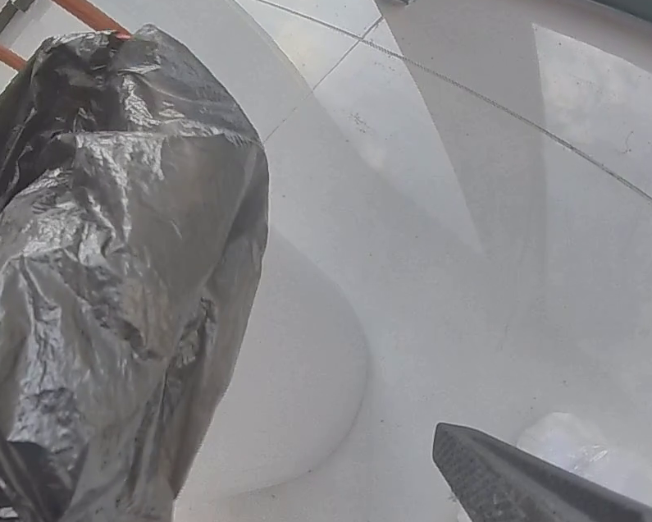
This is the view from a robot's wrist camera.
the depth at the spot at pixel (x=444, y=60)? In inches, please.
14 inches

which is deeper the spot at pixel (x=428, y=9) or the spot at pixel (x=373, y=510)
the spot at pixel (x=428, y=9)

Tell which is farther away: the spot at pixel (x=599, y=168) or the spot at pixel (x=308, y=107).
the spot at pixel (x=308, y=107)

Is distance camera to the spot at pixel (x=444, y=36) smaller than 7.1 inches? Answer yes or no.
no

